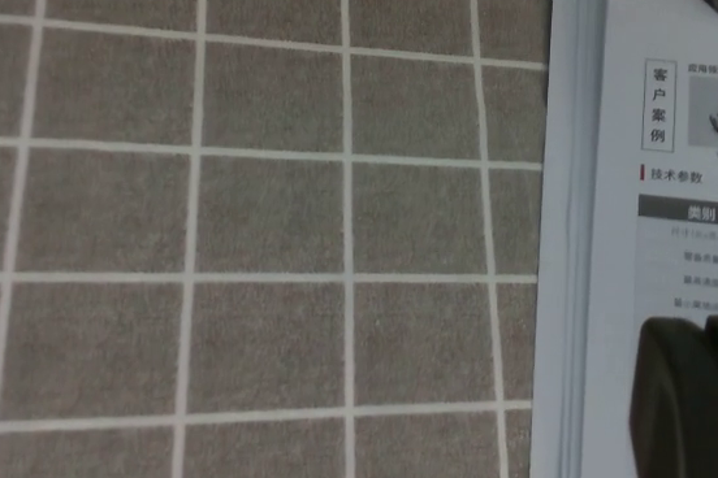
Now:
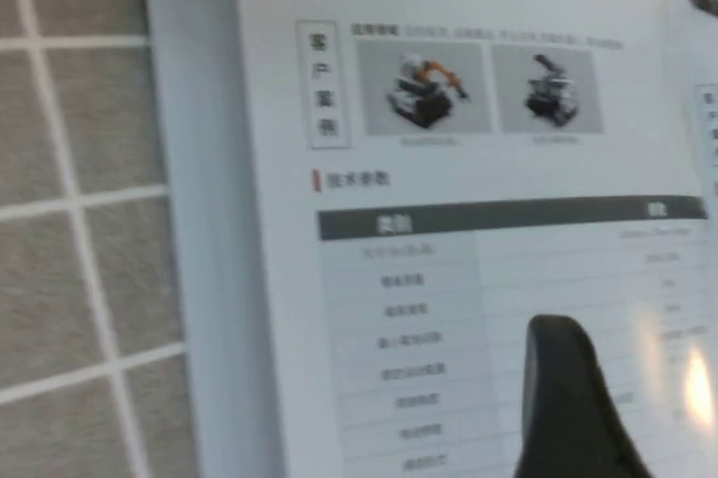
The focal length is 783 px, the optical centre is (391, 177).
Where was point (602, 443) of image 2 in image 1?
on the gripper
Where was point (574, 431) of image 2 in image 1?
on the gripper
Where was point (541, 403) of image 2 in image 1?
on the gripper
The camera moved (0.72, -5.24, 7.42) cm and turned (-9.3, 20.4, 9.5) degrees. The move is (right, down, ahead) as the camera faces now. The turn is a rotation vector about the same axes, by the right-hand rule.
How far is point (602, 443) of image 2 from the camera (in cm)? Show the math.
Same point in image 1: it moves with the camera, so can't triangulate
Depth by eye ≈ 7.8 cm
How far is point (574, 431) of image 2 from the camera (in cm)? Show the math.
Same point in image 1: it moves with the camera, so can't triangulate
Depth by eye ≈ 8.0 cm
